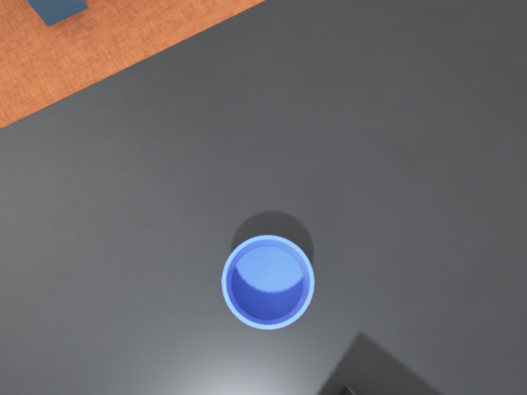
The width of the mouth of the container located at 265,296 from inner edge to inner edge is 2.5 in.
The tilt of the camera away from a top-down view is 14 degrees.
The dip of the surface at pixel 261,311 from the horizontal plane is 0 degrees.
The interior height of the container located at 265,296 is 1.7 in.
